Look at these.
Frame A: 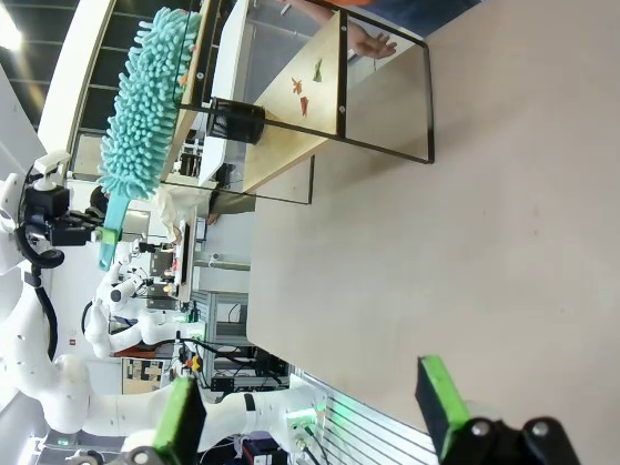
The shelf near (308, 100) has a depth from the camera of 57.1cm.
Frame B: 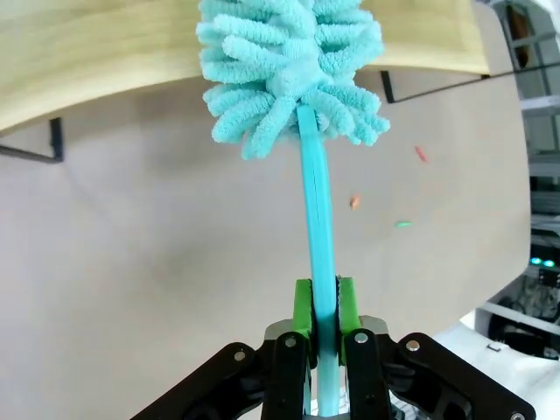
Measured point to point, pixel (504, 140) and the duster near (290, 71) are 60.0cm apart.
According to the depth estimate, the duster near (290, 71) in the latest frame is 11.4cm from the camera.
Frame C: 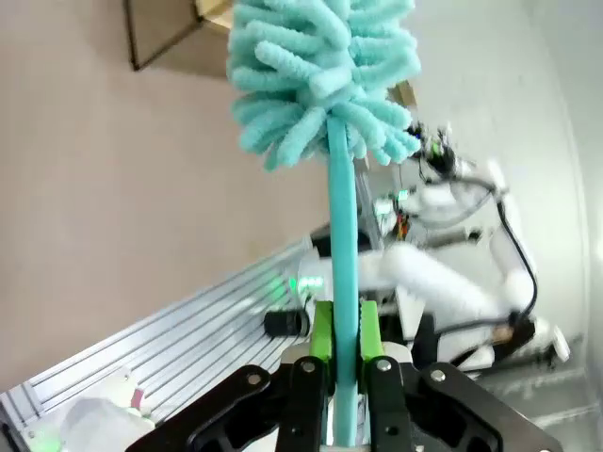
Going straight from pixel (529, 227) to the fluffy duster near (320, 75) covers 372.4cm.
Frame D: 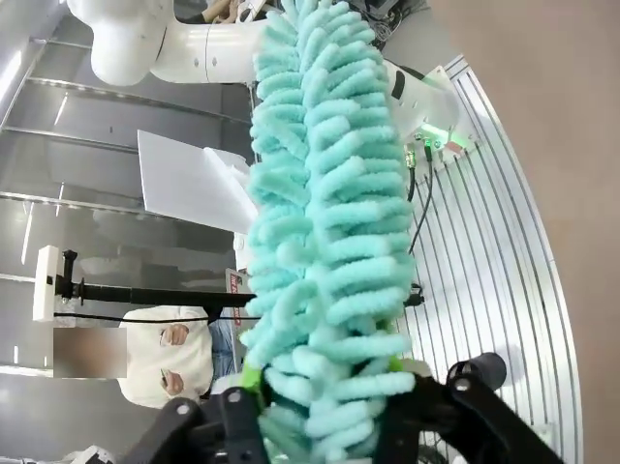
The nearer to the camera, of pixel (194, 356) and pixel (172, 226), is pixel (194, 356).
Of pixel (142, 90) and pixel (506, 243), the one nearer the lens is pixel (506, 243).
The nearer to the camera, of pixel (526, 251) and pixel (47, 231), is pixel (526, 251).
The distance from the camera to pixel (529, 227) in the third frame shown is 300.4cm.
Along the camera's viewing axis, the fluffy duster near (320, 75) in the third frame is 11.5cm out.
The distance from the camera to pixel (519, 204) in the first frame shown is 40.7cm.
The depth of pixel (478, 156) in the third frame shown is 312.0cm.
